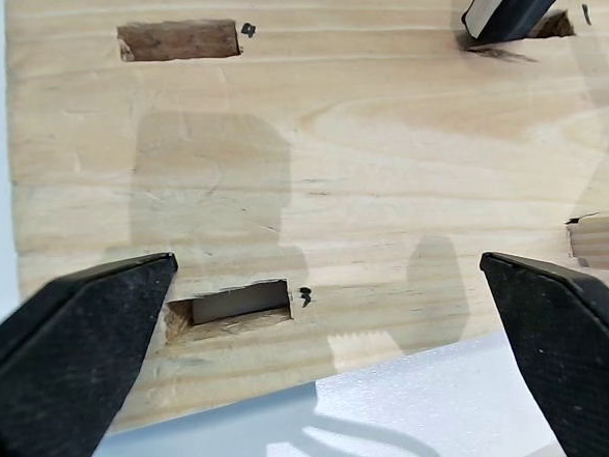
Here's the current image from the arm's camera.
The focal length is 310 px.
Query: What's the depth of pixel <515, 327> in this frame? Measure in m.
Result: 0.080 m
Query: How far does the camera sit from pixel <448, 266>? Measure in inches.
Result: 4.5 in
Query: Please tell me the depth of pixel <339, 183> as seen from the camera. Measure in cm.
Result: 11.5 cm
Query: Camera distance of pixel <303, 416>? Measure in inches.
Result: 5.4 in
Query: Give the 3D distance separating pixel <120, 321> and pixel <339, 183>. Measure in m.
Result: 0.078 m
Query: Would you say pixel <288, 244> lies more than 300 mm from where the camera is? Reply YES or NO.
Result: NO
